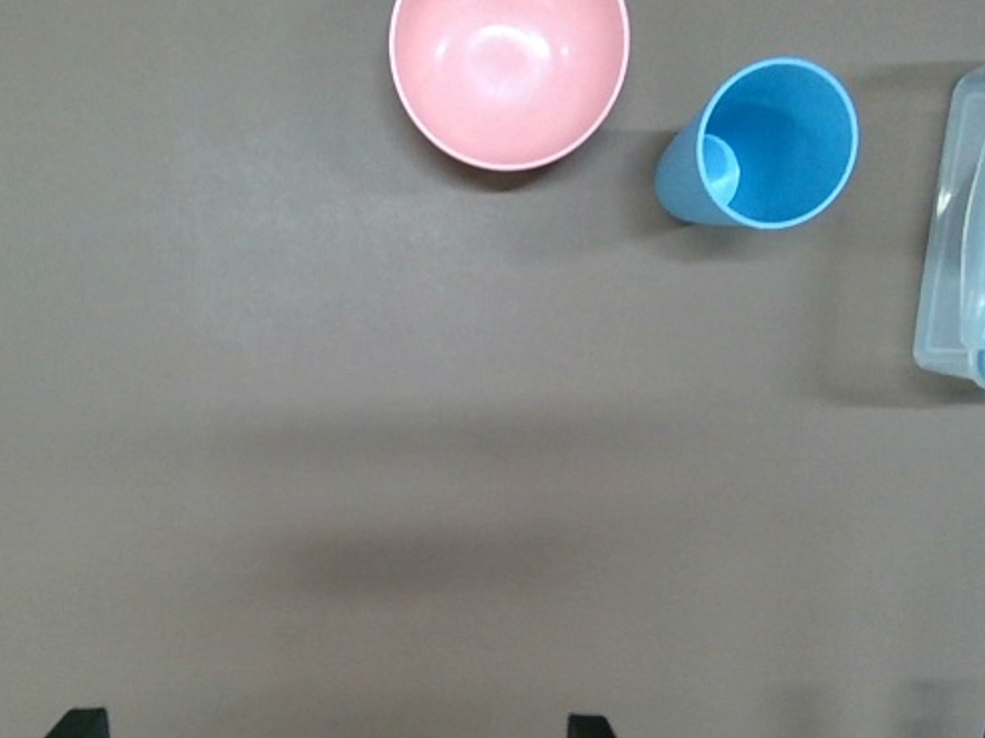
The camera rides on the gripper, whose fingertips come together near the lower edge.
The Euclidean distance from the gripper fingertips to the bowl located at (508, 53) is 17 inches.
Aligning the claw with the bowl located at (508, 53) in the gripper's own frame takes 3 inches right and 10 inches up.
